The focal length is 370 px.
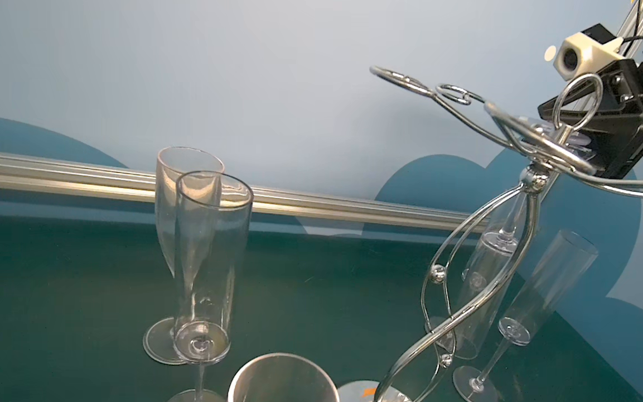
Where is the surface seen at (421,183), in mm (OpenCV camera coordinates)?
(208, -27, 769)

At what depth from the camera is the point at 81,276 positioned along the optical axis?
1.567 ft

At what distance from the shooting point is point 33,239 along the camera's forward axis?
1.676 ft

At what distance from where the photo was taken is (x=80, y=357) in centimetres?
38.6

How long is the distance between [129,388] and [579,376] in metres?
0.68

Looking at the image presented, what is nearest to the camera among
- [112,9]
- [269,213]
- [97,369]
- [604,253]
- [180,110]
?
[97,369]

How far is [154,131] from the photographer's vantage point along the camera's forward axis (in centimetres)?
56.2

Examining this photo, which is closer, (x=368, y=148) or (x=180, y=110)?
(x=180, y=110)

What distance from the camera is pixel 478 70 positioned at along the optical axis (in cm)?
68.5

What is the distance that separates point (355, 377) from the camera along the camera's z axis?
1.468ft

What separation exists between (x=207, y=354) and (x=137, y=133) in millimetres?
361

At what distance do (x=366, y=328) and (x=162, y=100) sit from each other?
39.8cm

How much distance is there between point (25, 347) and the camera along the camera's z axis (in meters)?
0.38

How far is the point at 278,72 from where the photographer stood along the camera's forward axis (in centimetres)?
57.9

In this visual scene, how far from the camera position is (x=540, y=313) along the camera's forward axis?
0.41m

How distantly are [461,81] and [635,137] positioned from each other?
1.384ft

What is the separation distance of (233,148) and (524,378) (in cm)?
56.2

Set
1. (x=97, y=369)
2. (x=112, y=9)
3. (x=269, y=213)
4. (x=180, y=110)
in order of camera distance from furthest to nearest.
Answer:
(x=269, y=213), (x=180, y=110), (x=112, y=9), (x=97, y=369)

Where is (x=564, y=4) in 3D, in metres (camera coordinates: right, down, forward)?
(0.424, -0.309, 0.680)

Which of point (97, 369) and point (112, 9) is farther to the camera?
point (112, 9)

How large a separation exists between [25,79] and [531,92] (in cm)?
78.9

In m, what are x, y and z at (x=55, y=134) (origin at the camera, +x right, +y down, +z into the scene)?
(-0.325, -0.069, 0.526)

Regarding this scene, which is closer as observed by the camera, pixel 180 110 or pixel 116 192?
pixel 116 192
